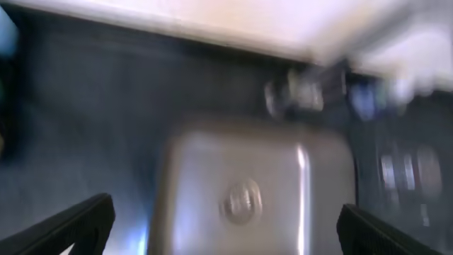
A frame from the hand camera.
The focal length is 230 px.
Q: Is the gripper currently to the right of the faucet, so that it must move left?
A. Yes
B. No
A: B
